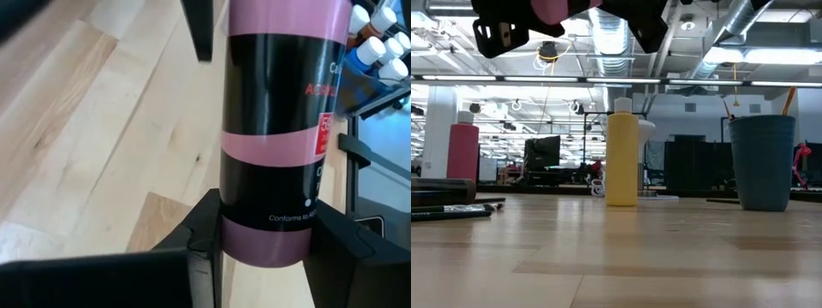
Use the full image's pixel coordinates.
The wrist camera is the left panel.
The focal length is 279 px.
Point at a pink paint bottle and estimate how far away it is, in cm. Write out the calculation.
Position in the image: (279, 128)
Edges: (222, 128), (328, 135)
Size in pixels = sqrt((328 - 222)^2 + (135 - 128)^2) = 106 px
Real size ≈ 2.9 cm
Depth = focal length * real size / size in pixels = 279 * 2.9 / 106 = 7.6 cm
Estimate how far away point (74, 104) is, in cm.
25.2
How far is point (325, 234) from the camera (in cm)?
7.3
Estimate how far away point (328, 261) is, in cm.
7.1
